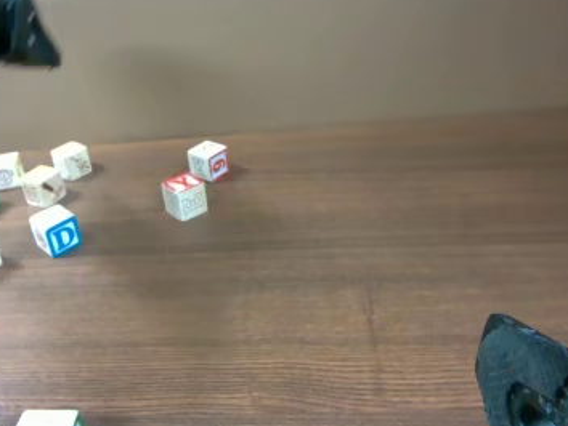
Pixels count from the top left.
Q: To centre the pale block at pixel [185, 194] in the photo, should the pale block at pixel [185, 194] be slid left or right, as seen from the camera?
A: right
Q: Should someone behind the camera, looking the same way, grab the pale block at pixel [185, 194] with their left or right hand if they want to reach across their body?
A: right
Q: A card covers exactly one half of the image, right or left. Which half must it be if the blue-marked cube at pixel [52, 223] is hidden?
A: left
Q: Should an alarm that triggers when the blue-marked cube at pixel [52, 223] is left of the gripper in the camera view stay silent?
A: no
